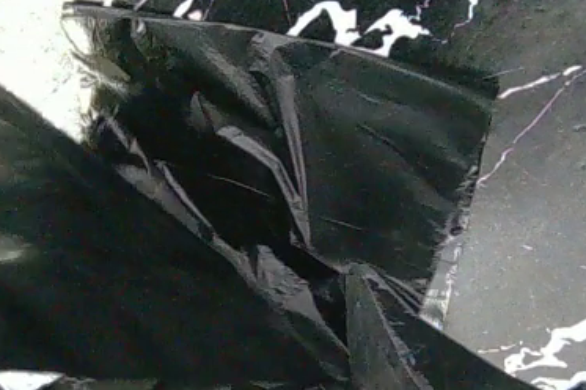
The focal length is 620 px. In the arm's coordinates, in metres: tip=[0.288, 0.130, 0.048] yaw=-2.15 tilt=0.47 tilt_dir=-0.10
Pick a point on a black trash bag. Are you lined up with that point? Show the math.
Black trash bag: pixel (313, 156)
Where the gripper would land: (314, 231)
Offset right in the image ≈ -0.002 m
Offset up in the image ≈ 0.021 m
Image right, in the arm's axes = (cos(yaw), sin(yaw)) = (cos(-2.15), sin(-2.15)) = (-0.547, -0.837)
Image up, in the arm's axes = (-sin(yaw), cos(yaw)) = (0.837, -0.547)
Move = offset right × image right + offset up × image up = -0.002 × (-0.547, -0.837) + 0.021 × (0.837, -0.547) = (0.019, -0.010) m
Target = tip + move = (0.288, 0.130) + (0.019, -0.010) = (0.307, 0.120) m
Length of the move = √(0.019² + (-0.010)²) = 0.021 m
Lined up (within 0.02 m)? 0.021 ≥ 0.02, so no
